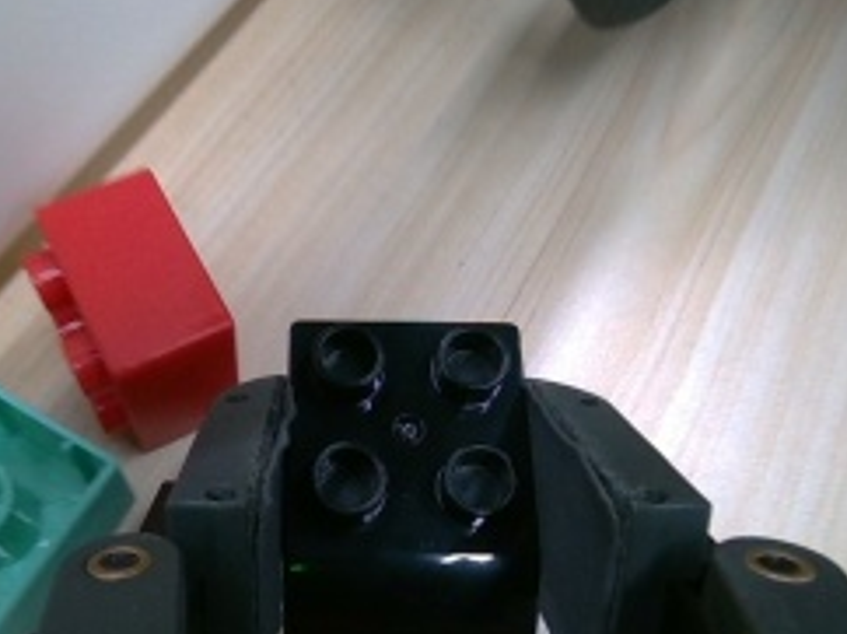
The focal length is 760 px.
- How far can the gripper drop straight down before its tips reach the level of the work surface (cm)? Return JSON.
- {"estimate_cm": 2.2}
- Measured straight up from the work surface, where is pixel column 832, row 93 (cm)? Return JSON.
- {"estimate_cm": 0.0}
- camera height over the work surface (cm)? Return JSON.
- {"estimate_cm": 12.8}
